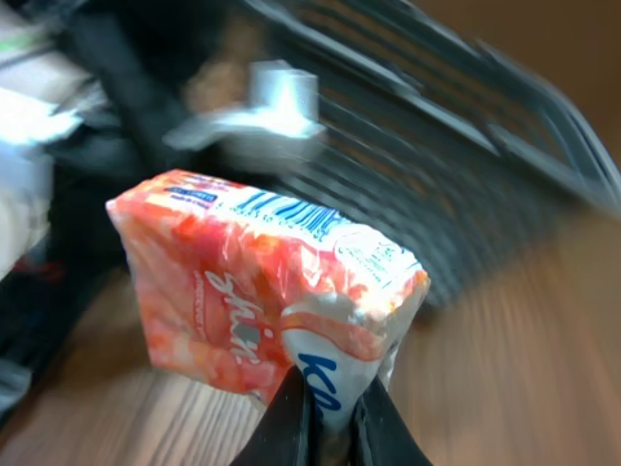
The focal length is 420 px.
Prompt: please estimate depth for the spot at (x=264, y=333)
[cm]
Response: Approximately 10.1 cm.

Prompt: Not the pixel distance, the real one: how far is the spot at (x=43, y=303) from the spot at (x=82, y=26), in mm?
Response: They're about 240 mm apart.

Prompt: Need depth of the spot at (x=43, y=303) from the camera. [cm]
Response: Looks like 37.1 cm.

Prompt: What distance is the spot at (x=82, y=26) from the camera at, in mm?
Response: That's 243 mm.

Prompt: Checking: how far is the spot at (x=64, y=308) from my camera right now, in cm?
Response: It's roughly 37.5 cm from the lens.

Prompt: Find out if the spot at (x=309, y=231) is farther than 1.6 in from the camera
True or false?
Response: true

